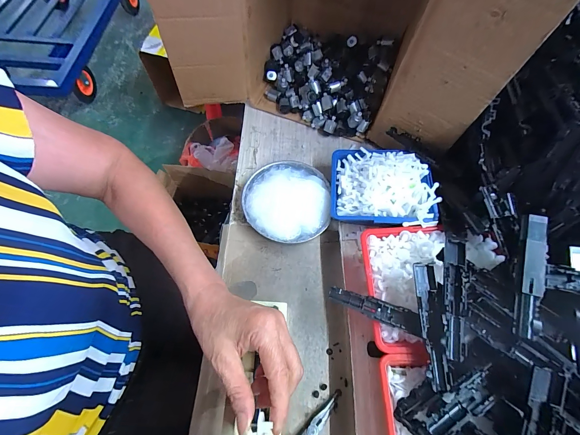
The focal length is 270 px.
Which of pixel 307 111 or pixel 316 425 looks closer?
pixel 316 425

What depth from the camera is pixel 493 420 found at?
9.94 inches

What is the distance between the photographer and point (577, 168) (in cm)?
28.0

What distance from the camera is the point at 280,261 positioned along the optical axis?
0.378 metres

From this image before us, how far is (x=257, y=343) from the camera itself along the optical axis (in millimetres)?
217

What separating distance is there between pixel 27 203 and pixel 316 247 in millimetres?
312

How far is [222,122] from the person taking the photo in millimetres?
1064

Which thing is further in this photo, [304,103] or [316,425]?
[304,103]

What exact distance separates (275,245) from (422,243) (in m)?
0.194

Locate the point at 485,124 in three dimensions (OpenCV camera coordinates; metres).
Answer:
(0.237, -0.112, 0.323)

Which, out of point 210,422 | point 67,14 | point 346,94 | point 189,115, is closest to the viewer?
point 210,422

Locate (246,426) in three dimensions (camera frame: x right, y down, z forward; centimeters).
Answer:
(-3.3, 15.8, 20.1)

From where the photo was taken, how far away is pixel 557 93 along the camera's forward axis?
0.891 ft

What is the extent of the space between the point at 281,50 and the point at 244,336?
478 mm

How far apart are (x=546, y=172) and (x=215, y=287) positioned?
1.195ft

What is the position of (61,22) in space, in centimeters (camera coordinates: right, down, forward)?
(-154.8, -131.6, 179.9)

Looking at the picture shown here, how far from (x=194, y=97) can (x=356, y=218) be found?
345 millimetres

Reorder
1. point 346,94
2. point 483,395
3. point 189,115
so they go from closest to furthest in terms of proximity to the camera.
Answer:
1. point 483,395
2. point 346,94
3. point 189,115

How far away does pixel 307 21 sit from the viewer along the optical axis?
20.51 inches

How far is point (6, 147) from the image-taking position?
0.199 m

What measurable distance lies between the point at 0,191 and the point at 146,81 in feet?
4.881

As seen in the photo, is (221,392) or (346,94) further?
(346,94)

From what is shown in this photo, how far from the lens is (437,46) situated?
309 millimetres
